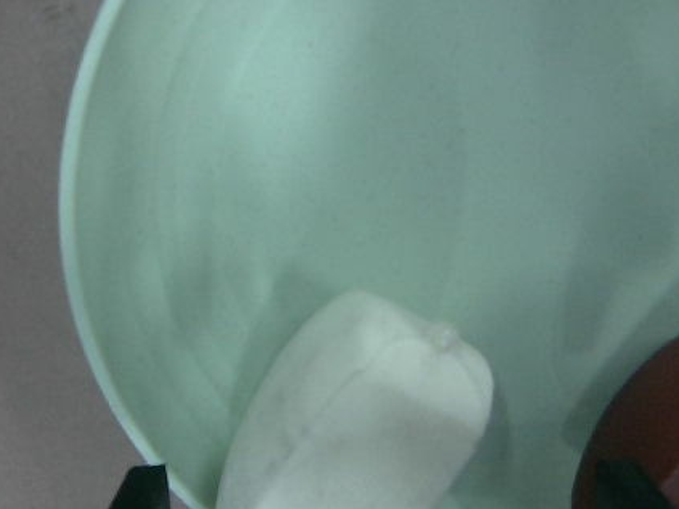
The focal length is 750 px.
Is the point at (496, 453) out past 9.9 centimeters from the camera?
Yes
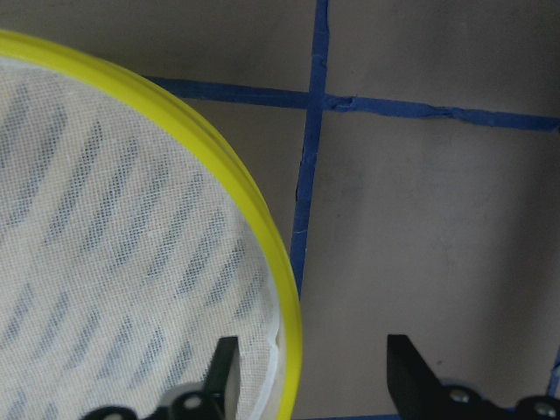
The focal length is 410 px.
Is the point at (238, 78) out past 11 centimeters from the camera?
Yes
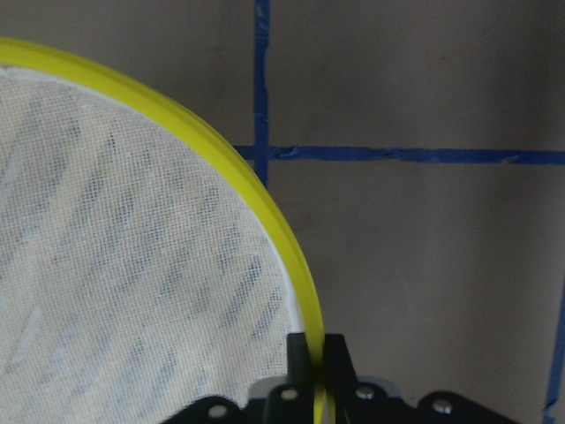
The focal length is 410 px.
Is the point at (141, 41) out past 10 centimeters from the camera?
Yes
